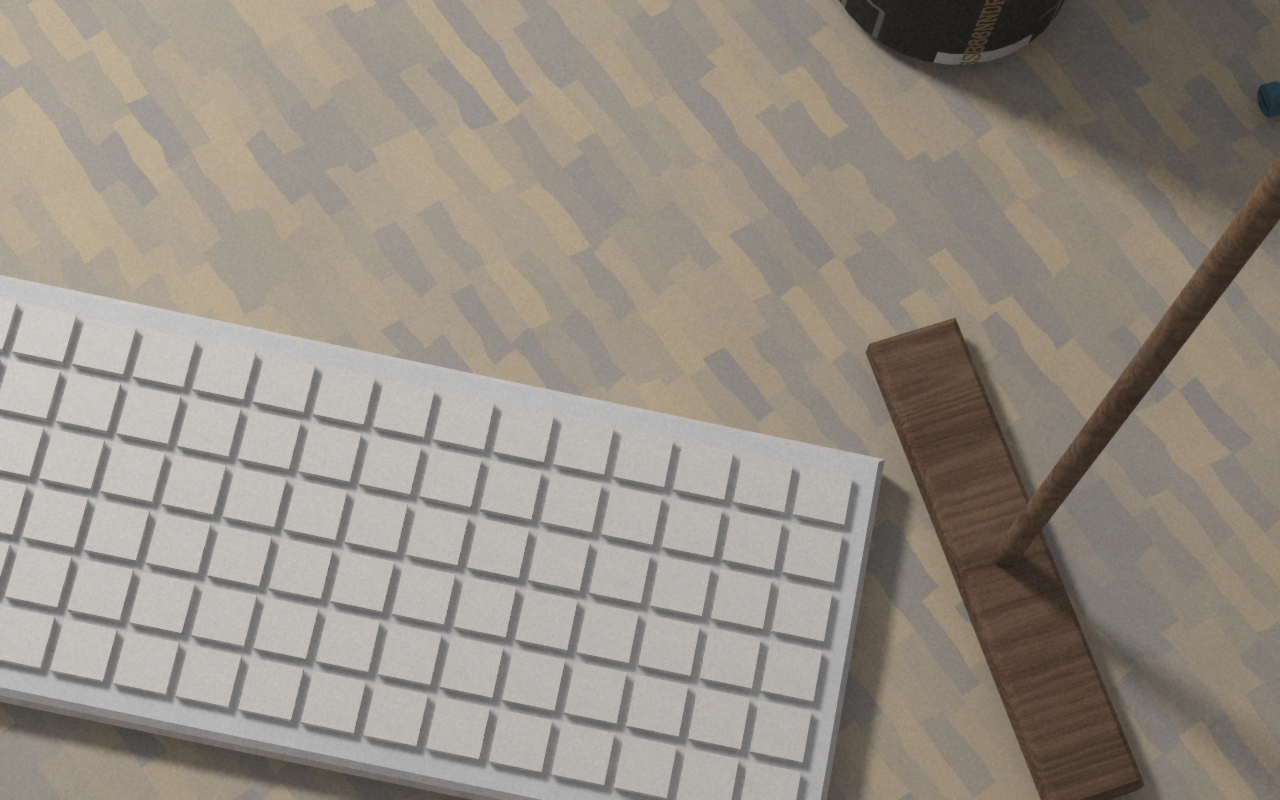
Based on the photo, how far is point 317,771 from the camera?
0.781 metres

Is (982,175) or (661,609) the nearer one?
(661,609)

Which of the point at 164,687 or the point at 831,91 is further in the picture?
the point at 831,91

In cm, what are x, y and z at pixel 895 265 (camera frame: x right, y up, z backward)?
(8.4, 4.4, -85.1)

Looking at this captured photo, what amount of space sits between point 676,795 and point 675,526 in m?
0.083

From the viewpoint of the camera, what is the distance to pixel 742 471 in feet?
2.642

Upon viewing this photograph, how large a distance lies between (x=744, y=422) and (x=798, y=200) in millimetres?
80

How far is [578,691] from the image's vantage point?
77.8cm

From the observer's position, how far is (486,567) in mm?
789

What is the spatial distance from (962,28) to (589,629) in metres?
0.234

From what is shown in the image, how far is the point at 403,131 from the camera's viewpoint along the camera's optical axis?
2.802 feet

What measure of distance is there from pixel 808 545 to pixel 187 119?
0.814 feet

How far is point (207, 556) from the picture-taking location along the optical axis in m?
0.787

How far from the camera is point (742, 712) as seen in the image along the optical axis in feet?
2.558

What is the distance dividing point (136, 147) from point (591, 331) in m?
0.161

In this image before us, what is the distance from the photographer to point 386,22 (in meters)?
0.867

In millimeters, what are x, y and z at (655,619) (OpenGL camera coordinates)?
(5, -67, -787)

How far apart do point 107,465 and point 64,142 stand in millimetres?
119

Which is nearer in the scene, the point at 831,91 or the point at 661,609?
the point at 661,609

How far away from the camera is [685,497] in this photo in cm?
80.4

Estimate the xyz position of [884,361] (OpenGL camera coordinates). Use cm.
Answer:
(7.8, 1.2, -82.6)
